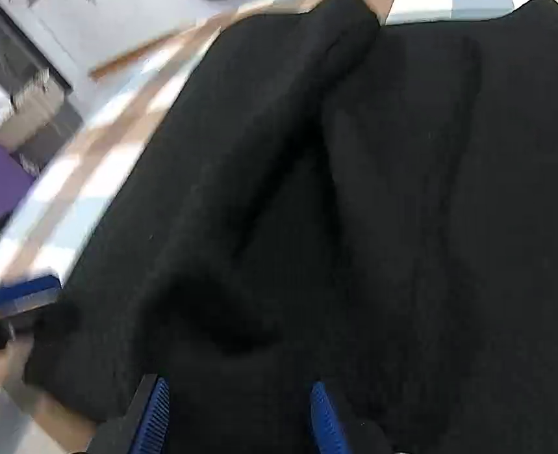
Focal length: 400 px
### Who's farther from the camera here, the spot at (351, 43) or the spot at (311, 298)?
the spot at (351, 43)

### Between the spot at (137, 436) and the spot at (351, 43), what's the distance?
10.0 inches

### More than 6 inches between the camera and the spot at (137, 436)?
no

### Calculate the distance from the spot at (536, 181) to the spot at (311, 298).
4.8 inches

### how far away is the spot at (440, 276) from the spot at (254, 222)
3.6 inches

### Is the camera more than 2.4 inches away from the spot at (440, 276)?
yes

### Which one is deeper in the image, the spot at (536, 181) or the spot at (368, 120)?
the spot at (368, 120)

